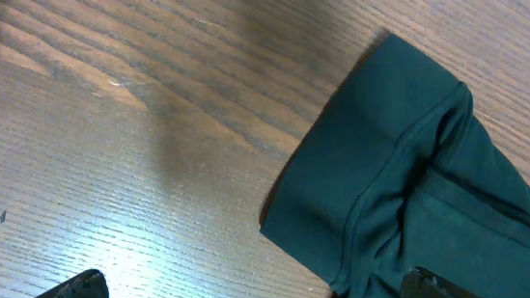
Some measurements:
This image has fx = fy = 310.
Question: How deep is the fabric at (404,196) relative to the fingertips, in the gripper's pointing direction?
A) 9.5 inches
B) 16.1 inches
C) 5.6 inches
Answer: C

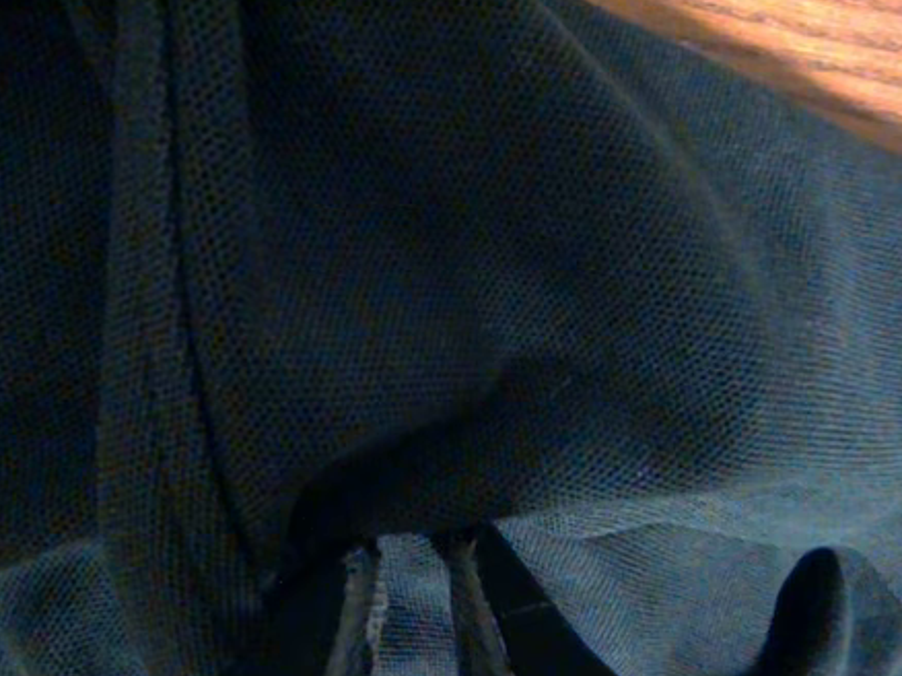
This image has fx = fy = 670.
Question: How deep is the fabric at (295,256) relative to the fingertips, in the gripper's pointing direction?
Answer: 0.4 inches.

